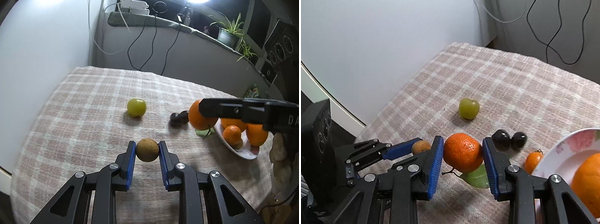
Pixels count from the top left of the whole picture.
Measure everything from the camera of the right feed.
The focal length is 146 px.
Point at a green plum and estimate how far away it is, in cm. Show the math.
Pixel: (469, 108)
Opposite edges: (458, 106), (478, 112)
Apparent span = √((478 − 458)² + (112 − 106)²) = 21 px
Real span ≈ 3.2 cm
Depth = focal length × real span ÷ apparent span = 146 × 3.2 ÷ 21 = 22.2 cm
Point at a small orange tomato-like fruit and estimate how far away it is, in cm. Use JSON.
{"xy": [533, 161], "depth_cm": 14.5}
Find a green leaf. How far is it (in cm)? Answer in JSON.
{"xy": [476, 178], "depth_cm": 12.3}
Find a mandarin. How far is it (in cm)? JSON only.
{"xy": [463, 152], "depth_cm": 11.2}
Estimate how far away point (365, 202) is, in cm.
4.5
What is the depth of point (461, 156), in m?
0.111
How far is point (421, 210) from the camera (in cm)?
15.7
